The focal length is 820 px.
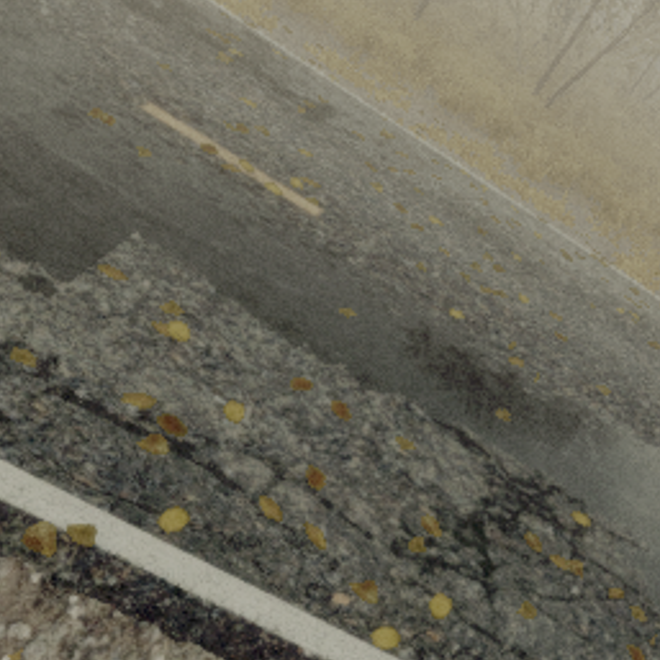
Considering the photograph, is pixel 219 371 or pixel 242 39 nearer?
pixel 219 371

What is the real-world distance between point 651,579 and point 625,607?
1.44 feet

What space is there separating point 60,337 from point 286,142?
3.67m

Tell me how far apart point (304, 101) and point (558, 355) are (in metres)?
3.81

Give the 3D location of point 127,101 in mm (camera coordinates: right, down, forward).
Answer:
(-1418, -1695, 6791)

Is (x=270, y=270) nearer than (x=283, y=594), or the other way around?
(x=283, y=594)

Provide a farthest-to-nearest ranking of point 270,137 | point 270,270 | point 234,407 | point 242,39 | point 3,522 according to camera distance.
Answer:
point 242,39 → point 270,137 → point 270,270 → point 234,407 → point 3,522

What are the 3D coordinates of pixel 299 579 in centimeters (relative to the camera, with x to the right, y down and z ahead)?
(-12, 120, 401)

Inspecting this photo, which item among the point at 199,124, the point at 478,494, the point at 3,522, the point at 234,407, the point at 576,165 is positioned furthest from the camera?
the point at 576,165

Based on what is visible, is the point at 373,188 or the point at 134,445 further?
the point at 373,188

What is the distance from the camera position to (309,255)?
627 cm

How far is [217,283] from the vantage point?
549 cm

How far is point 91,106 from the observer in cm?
647

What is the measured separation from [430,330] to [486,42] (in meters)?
12.3

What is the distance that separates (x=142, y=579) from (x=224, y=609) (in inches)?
14.5

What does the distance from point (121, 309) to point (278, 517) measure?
59.8 inches

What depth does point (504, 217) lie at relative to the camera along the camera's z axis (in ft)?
30.2

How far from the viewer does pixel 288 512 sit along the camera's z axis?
4.29 meters

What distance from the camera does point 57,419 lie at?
4.18 meters

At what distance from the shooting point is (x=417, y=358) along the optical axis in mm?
5855

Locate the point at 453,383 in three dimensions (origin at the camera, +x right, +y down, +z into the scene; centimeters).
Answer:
(90, 39, 581)

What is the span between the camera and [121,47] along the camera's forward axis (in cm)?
754

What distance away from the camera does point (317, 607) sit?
155 inches
